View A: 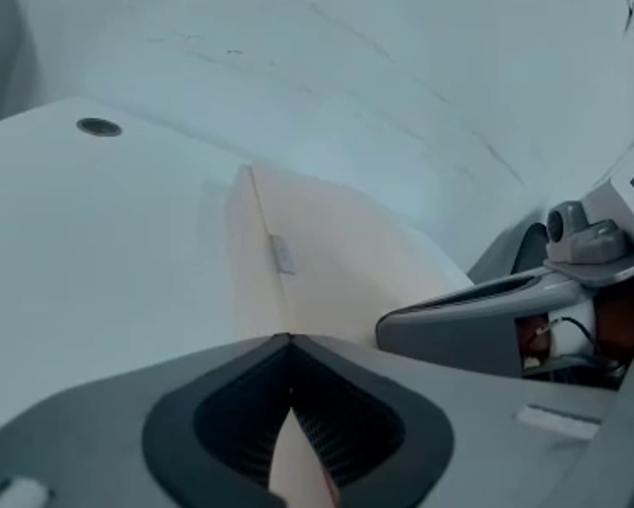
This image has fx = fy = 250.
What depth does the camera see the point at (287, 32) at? Maybe 34.6 centimetres.
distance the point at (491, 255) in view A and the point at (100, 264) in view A That's roughly 114.4 centimetres.
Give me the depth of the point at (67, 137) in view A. Depth: 21.5 centimetres.
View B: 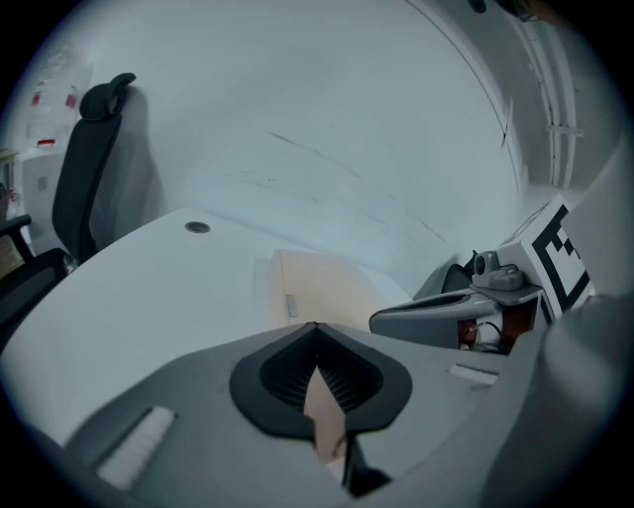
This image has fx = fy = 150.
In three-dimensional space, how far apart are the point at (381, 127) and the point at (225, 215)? They're about 62.6 centimetres apart.
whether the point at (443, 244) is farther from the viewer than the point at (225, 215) yes
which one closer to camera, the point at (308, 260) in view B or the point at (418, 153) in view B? Pretty sure it's the point at (308, 260) in view B.
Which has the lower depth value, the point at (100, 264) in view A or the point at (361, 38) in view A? The point at (100, 264) in view A is nearer.
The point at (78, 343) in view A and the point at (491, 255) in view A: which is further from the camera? The point at (491, 255) in view A sits farther back.
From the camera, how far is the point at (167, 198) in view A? Maybe 25.6 centimetres.
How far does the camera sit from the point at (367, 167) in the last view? Approximately 47.7 centimetres.
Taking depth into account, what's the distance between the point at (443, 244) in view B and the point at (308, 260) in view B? The distance is about 88.6 centimetres.
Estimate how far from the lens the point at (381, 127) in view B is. The depth is 41.5 centimetres.
